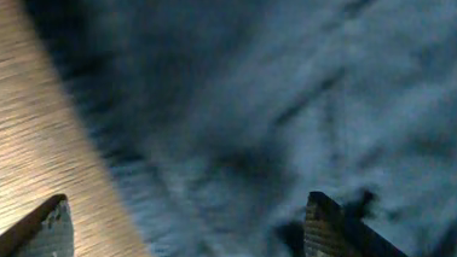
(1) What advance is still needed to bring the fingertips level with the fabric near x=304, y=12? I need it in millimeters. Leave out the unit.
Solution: 53
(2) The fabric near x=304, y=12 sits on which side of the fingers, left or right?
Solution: right
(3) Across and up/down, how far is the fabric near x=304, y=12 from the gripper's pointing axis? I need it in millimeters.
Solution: 38 to the right / 34 up
